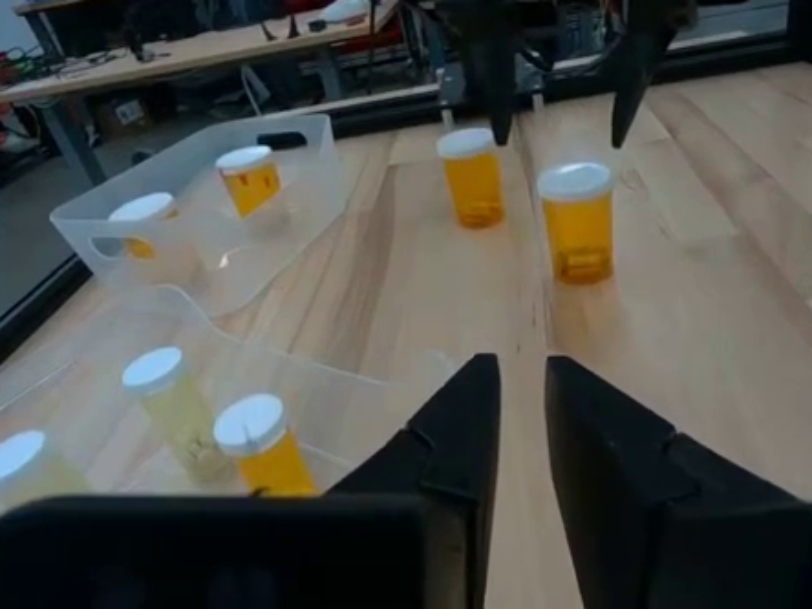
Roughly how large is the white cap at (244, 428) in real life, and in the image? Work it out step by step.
Real span ~ 2.6 cm
Opposite edges: (218, 442), (283, 409)
Span in the image = sqrt((283 - 218)**2 + (442 - 409)**2) = 73 px
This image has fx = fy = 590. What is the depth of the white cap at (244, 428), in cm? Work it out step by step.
Depth = focal length * real span / span in the image = 590 * 2.6 / 73 = 21.0 cm
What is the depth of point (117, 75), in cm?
215.9
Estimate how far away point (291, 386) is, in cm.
33.8
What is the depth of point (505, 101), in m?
0.32
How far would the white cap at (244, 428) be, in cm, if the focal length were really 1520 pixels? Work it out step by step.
Depth = focal length * real span / span in the image = 1520 * 2.6 / 73 = 54.1 cm
